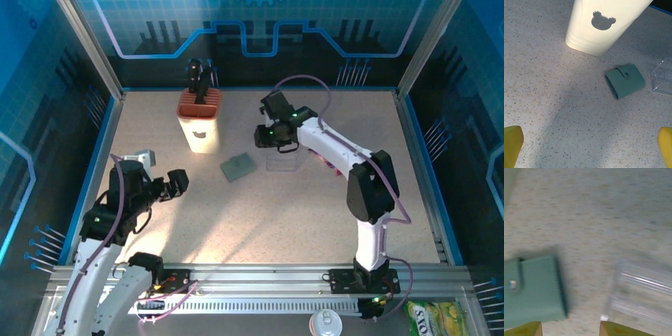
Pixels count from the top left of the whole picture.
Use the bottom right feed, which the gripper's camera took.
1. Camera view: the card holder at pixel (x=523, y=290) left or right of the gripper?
left
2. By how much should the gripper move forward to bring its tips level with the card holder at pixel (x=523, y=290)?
approximately 11.1 cm
